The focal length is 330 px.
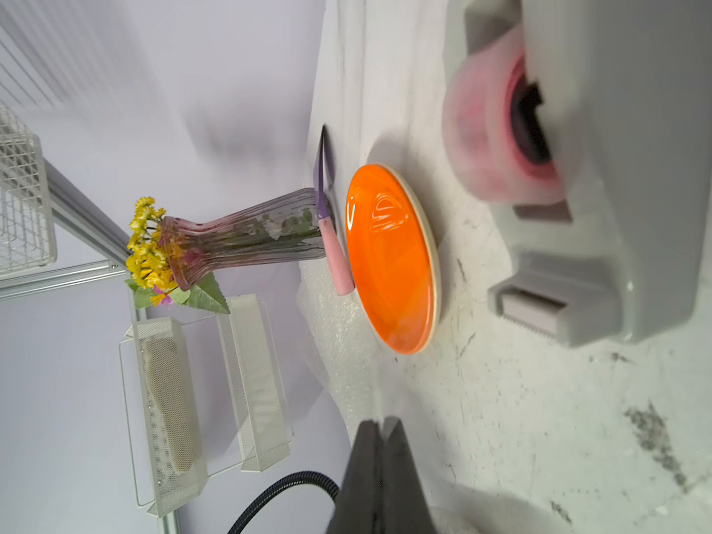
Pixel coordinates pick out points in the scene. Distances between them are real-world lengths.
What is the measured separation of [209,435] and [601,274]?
859 millimetres

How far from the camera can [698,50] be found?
7.5 cm

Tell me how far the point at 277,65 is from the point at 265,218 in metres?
0.189

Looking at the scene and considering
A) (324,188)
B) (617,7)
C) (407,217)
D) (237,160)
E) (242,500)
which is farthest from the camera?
(242,500)

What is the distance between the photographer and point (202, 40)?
1.220 feet

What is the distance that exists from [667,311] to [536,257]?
40 mm

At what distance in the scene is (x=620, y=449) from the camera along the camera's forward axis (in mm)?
133

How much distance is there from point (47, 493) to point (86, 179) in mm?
601

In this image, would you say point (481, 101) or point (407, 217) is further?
point (407, 217)

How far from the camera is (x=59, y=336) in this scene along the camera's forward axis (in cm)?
76.3

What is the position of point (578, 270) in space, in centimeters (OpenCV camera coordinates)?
(7.3, 0.1, 10.3)

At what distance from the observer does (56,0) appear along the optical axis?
12.11 inches

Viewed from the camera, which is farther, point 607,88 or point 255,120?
point 255,120

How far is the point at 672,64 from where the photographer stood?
0.244 feet

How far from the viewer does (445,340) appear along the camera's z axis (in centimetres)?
25.4

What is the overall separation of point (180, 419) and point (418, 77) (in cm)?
71.9

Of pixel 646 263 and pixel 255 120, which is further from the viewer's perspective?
pixel 255 120

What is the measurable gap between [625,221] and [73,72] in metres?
0.515

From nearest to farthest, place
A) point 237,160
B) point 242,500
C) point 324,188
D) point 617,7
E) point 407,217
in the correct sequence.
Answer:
point 617,7 → point 407,217 → point 324,188 → point 237,160 → point 242,500

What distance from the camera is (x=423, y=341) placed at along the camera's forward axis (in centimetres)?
24.4

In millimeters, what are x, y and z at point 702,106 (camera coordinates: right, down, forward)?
(92, -40, 79)

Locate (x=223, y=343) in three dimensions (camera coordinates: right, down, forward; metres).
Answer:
(-0.302, 0.162, 0.779)

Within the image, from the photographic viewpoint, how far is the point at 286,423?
0.776 metres
